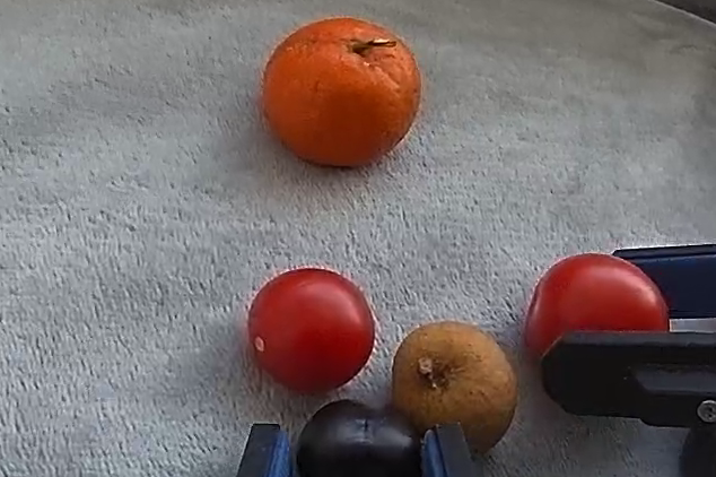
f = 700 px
Q1. Looking at this image, is the brown fruit at (448, 374) placed to the right or the left of the cherry tomato at (311, 328)?
A1. right

Q2. Is the width of the cherry tomato at (311, 328) larger than 50 millimeters?
A2. nope

